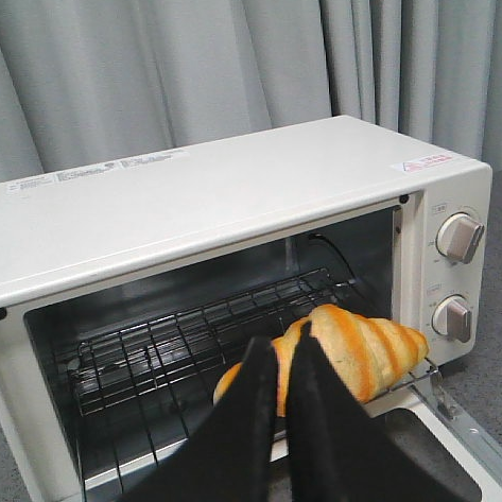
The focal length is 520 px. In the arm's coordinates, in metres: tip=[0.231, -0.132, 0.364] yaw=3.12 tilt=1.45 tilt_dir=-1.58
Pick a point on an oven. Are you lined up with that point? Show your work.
Oven: pixel (124, 278)
Going straight down, the gripper lands: below the image
Error right in the image ≈ -0.093 m
Error up in the image ≈ 0.164 m
Image right, in the arm's axes = (cos(yaw), sin(yaw)) = (cos(3.12), sin(3.12)) = (-1.000, 0.022)
Image up, in the arm's axes = (-sin(yaw), cos(yaw)) = (-0.022, -1.000)
Move = error right × image right + error up × image up = -0.093 × (-1.000, 0.022) + 0.164 × (-0.022, -1.000) = (0.089, -0.166) m
Target = tip + move = (0.231, -0.132) + (0.089, -0.166) = (0.320, -0.298) m
Distance to move = √(0.089² + (-0.166)²) = 0.188 m
Lined up (within 0.02 m)? 0.188 ≥ 0.02, so no
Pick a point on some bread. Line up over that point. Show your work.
Bread: pixel (371, 352)
Going straight down, the gripper lands: below the image
Error right in the image ≈ 0.051 m
Error up in the image ≈ 0.177 m
Image right, in the arm's axes = (cos(yaw), sin(yaw)) = (cos(3.12), sin(3.12)) = (-1.000, 0.022)
Image up, in the arm's axes = (-sin(yaw), cos(yaw)) = (-0.022, -1.000)
Move = error right × image right + error up × image up = 0.051 × (-1.000, 0.022) + 0.177 × (-0.022, -1.000) = (-0.055, -0.176) m
Target = tip + move = (0.231, -0.132) + (-0.055, -0.176) = (0.176, -0.308) m
Distance to move = √((-0.055)² + (-0.176)²) = 0.184 m
Lined up to begin with (within 0.02 m)? 0.184 ≥ 0.02, so no
